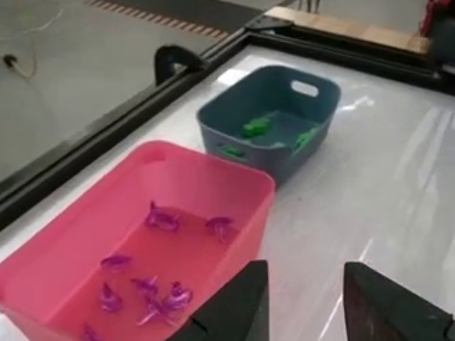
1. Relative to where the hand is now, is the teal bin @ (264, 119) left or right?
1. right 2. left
2.
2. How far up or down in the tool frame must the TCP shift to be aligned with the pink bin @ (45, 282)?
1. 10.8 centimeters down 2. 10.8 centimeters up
1.
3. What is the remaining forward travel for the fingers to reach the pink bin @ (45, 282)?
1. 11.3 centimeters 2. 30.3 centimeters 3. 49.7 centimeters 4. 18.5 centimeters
4.
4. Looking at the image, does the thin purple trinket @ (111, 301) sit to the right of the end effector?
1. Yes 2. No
2.
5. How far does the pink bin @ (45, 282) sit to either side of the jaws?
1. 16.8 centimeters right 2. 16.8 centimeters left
2.
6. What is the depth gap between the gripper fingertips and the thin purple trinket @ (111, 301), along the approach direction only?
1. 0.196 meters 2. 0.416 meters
1.
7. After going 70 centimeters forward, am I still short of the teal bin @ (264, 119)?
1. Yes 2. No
2.
